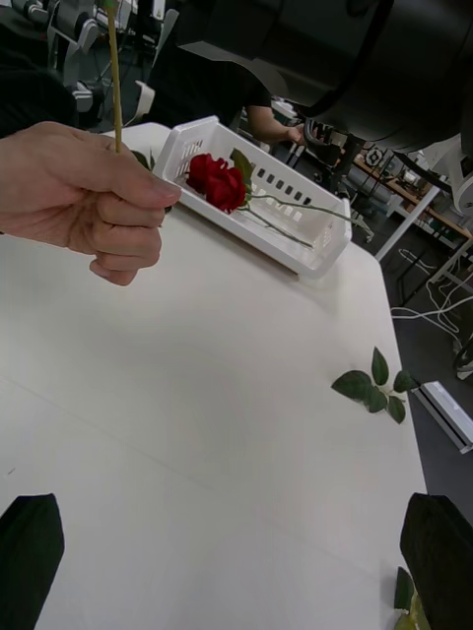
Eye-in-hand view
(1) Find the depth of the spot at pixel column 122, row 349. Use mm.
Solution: 412 mm
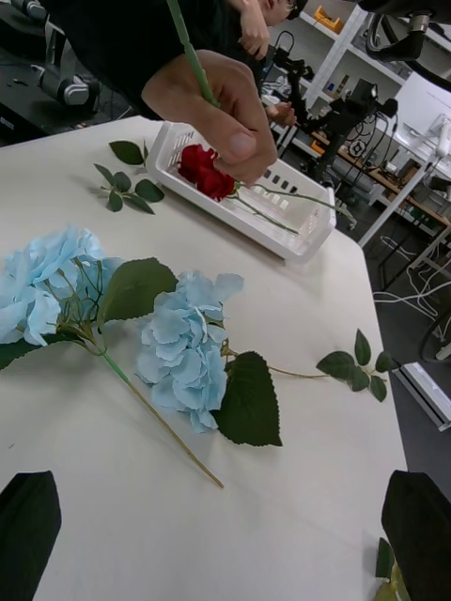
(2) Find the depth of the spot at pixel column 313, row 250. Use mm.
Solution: 702 mm
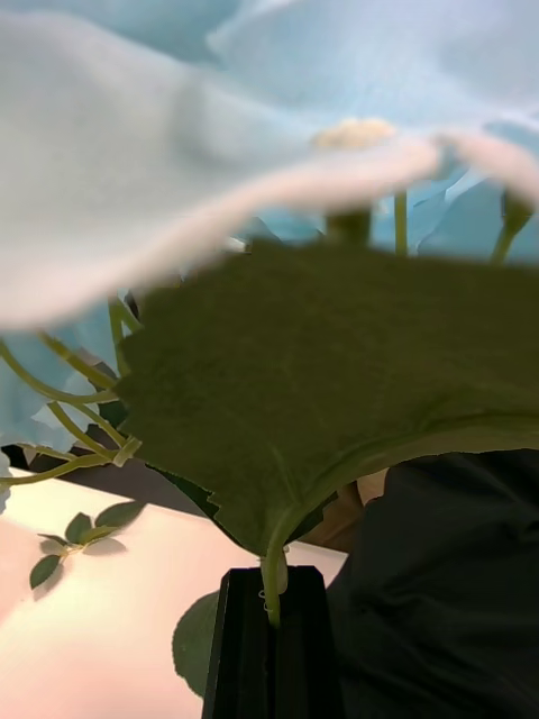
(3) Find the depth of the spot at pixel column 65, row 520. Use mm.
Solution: 592 mm
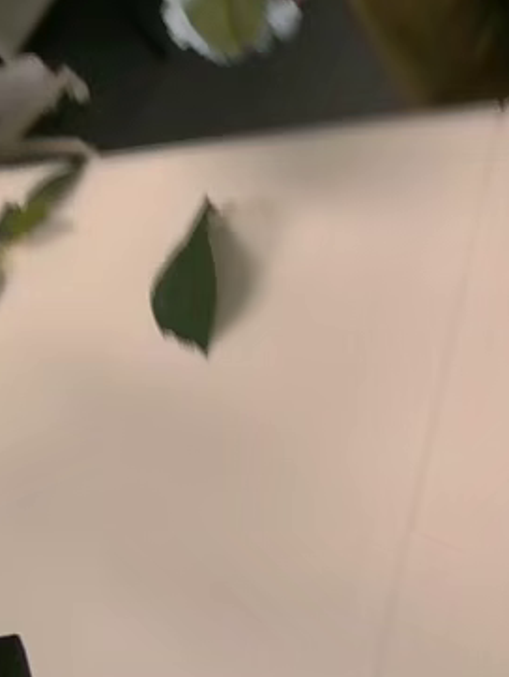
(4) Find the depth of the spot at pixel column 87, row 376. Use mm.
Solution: 513 mm
